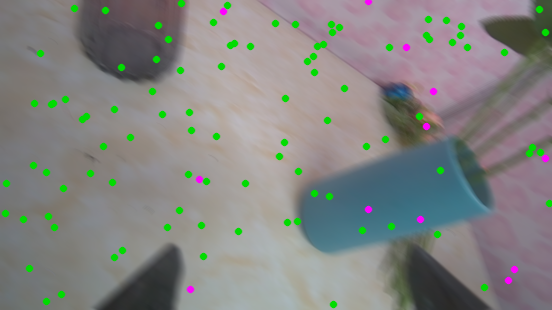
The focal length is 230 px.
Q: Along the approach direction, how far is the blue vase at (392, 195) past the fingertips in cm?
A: about 12 cm
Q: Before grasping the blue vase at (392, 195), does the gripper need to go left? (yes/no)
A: no
